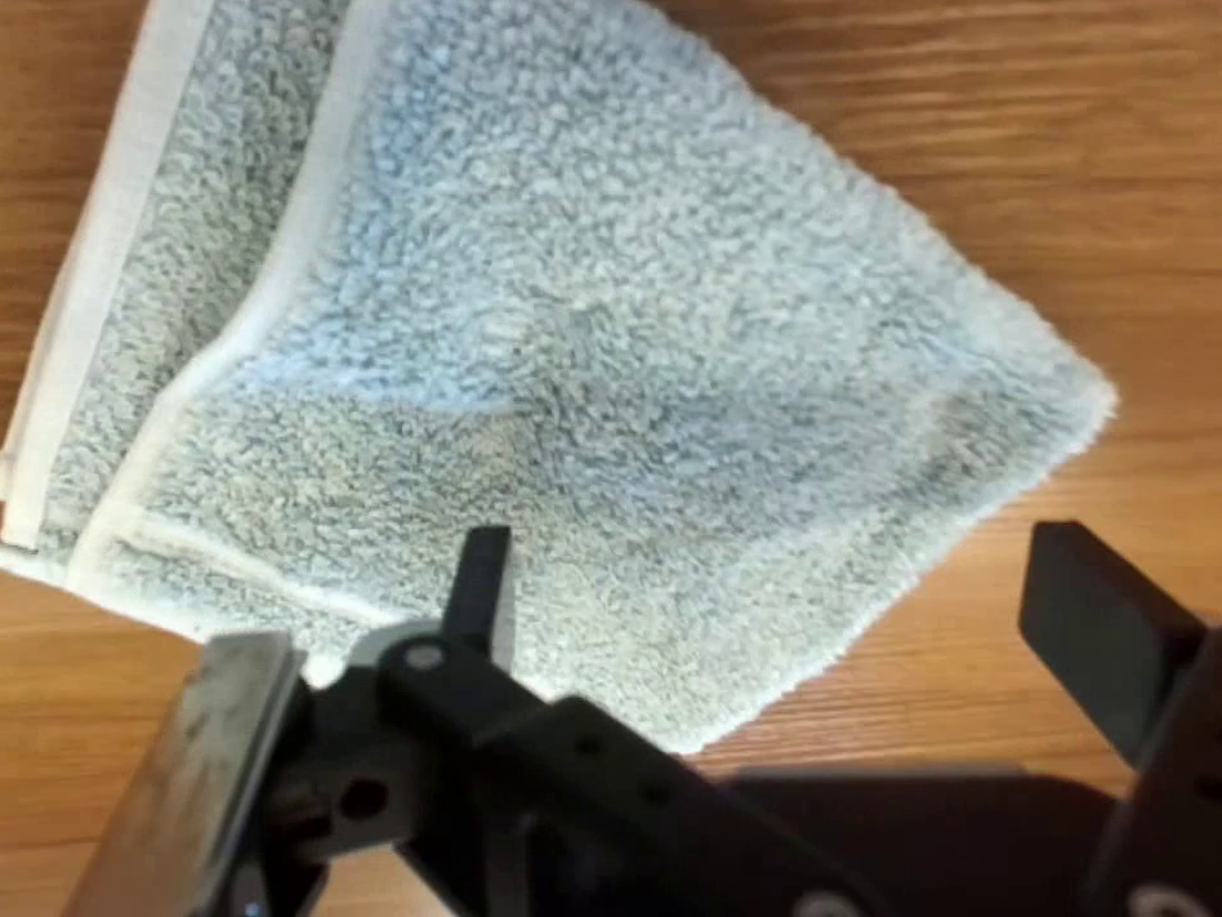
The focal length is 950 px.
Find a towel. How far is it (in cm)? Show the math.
Pixel: (498, 283)
Opposite edges: (87, 208), (995, 508)
Span in pixels = sqrt((995 - 87)^2 + (508 - 208)^2) = 956 px
Actual span: about 18.0 cm
Distance from the camera = focal length * actual span / span in pixels = 950 * 18.0 / 956 = 17.9 cm
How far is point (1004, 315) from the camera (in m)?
0.173
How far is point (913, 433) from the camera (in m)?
0.189
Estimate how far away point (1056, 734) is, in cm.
29.3
